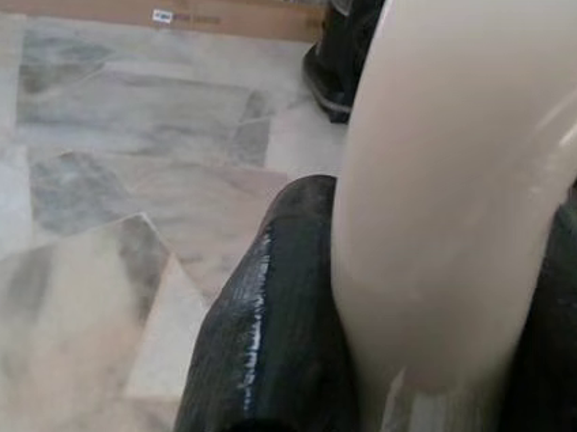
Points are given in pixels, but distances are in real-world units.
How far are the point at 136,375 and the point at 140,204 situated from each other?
0.341 m

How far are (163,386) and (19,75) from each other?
0.836 metres

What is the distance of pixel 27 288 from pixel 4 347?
0.101 meters

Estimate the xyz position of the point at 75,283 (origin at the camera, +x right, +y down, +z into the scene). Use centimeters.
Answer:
(-34.5, 10.8, 91.7)

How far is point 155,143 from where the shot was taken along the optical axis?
117.5cm

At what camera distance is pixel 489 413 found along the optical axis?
6.3cm

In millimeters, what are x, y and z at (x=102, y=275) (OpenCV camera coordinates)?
(-308, 97, 936)

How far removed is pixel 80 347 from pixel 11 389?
0.335 feet

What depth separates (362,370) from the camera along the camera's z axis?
0.206ft

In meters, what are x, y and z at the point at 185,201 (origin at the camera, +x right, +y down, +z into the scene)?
(-0.198, -0.029, 1.075)

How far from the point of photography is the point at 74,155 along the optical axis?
111.3 cm

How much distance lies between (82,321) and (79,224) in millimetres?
198

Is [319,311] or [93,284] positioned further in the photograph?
[93,284]

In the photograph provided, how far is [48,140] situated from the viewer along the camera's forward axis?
1.132m

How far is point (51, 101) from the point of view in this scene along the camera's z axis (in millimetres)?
1217

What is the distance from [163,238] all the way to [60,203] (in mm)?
205

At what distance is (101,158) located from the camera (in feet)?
3.680

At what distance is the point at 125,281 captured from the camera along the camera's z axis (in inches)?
36.71

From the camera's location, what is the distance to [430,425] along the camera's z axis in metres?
0.063
